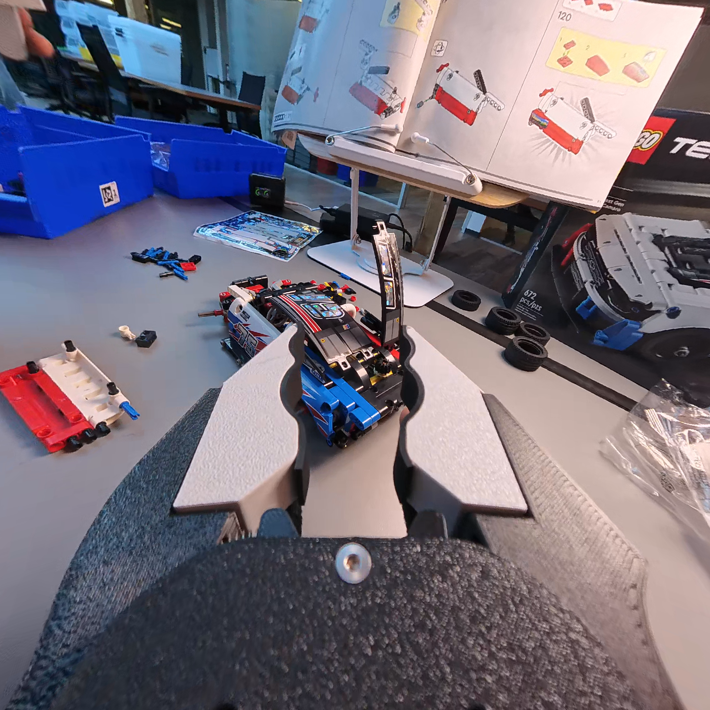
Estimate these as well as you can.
Question: What's the distance from my viewpoint to the grey table @ column 74, row 492?
[A] 102 centimetres
[B] 56 centimetres
[C] 31 centimetres
[D] 17 centimetres
Answer: D

Question: From this vantage point, how far off is the surface at column 117, row 181?
[A] 48 centimetres
[B] 29 centimetres
Answer: A

Question: Pick the nearer of the sticker sheet @ column 257, row 234 and the booklet stand @ column 403, row 165.
[A] the sticker sheet
[B] the booklet stand
Answer: B

Question: Checking: how far is the small white pin @ column 126, row 331 from my camera right now?
[A] 13 centimetres
[B] 6 centimetres
[C] 57 centimetres
[D] 27 centimetres
Answer: D

Question: camera-to-surface at column 230, row 8 minus camera-to-surface at column 429, row 245?
[A] 86 centimetres
[B] 400 centimetres
[C] 185 centimetres
Answer: C

Question: Estimate depth: the surface at column 415, row 457.
[A] 7 centimetres
[B] 25 centimetres
[C] 13 centimetres
Answer: A

Question: In terms of distance to the camera, which is greater: the red-and-white panel assembly @ column 68, row 389 or the surface at column 101, row 63?
[A] the red-and-white panel assembly @ column 68, row 389
[B] the surface at column 101, row 63
Answer: B

